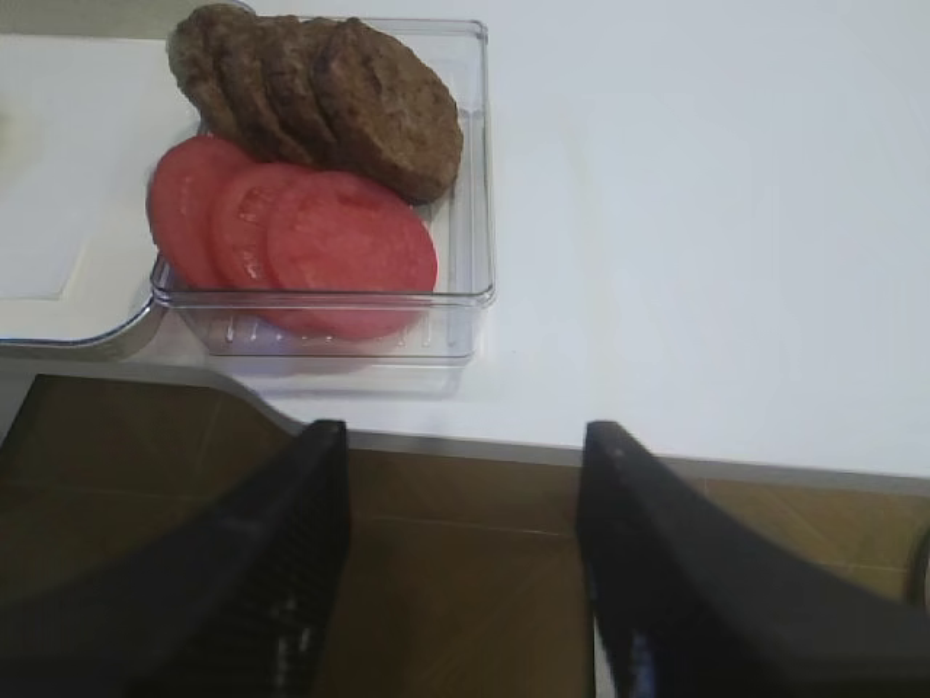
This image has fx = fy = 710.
1. Is 61 centimeters more than the distance from the fingertips to the patty seen at (393, 115)?
(a) No
(b) Yes
(b) Yes
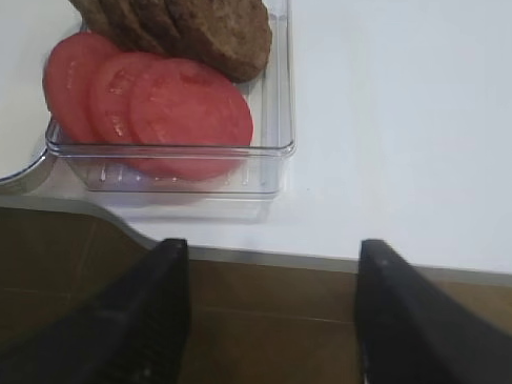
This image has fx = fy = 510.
2. Is 64 centimeters more than the distance from the fingertips to the patty seen at (221, 16)?
(a) No
(b) Yes
(b) Yes
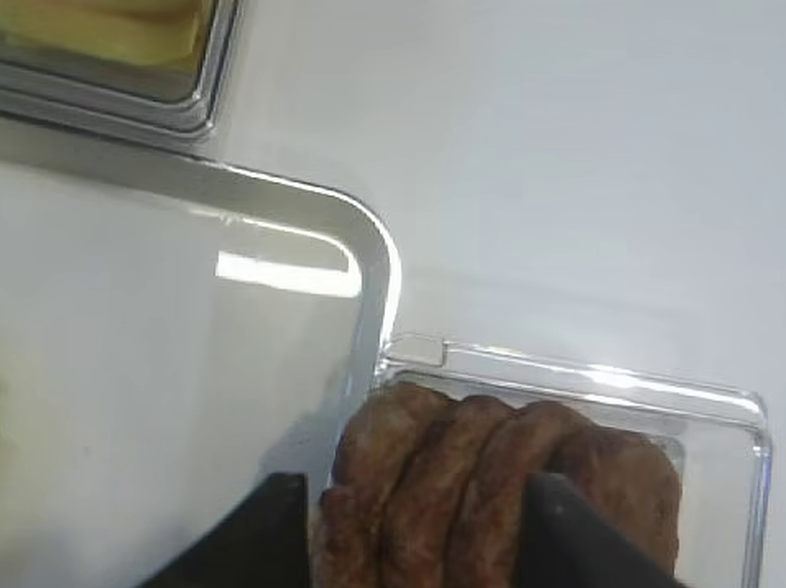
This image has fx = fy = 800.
3. Is 24 centimeters more than the distance from the fingertips to the patty seen at (425, 501)?
(a) Yes
(b) No
(a) Yes
